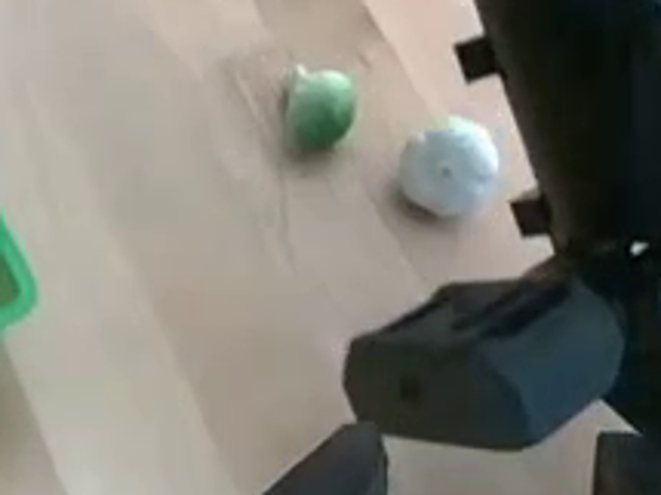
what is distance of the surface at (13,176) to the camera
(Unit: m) 0.342 m
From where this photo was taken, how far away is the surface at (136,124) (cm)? 36.7 cm
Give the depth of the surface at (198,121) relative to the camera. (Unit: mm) 375 mm
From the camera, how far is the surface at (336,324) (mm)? 344 mm
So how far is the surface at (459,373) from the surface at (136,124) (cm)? 21.9 cm
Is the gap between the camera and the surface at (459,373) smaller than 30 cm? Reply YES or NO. YES
